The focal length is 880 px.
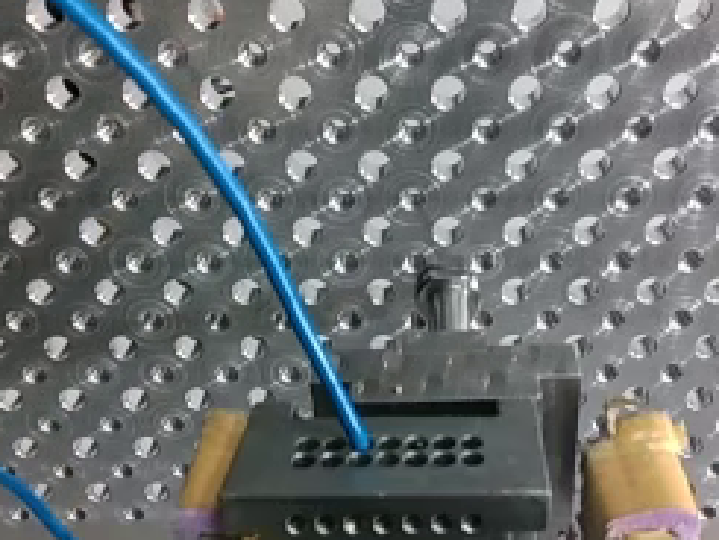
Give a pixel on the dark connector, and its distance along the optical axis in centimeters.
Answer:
(391, 471), 11.3 centimeters

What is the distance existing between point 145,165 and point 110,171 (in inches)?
0.40

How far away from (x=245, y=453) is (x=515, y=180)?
0.462 feet

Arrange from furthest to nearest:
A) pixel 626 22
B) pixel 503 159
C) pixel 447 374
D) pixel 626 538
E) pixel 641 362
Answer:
pixel 641 362 → pixel 503 159 → pixel 626 22 → pixel 447 374 → pixel 626 538

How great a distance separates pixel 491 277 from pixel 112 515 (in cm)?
16.1

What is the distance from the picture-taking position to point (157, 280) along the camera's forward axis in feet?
0.871

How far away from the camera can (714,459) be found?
282mm

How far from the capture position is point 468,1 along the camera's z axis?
0.719ft

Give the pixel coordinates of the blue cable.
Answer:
(242, 198)

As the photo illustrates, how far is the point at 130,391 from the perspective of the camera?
11.29 inches

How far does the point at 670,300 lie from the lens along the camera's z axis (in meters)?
0.255

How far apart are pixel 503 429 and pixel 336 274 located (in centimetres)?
14.6

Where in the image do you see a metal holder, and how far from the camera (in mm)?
(450, 371), 131 mm

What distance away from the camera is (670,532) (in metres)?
0.110

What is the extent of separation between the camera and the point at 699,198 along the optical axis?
0.239m

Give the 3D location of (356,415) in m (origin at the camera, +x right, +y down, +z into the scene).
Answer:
(0.000, 0.020, 0.122)

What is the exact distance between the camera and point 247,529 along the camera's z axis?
0.116m

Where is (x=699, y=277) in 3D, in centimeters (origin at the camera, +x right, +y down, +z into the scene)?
(9.9, 0.2, 25.0)

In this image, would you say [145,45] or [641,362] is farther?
[641,362]

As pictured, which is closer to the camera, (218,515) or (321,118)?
(218,515)
